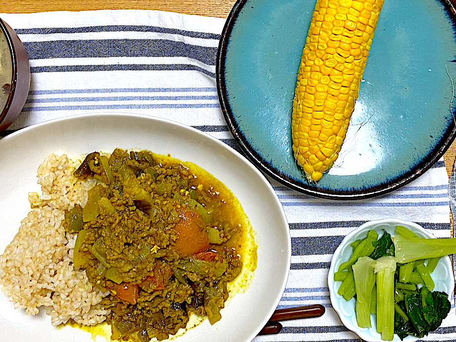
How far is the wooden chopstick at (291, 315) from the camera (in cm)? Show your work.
Opposite edges: (258, 334), (324, 307)
Actual size ≈ 5.7 cm
Size in the image = √((324 - 258)² + (334 - 307)²) = 71 px
Focal length ≈ 580 px
Distance = focal length × actual size / size in the image = 580 × 5.7 / 71 = 46.6 cm
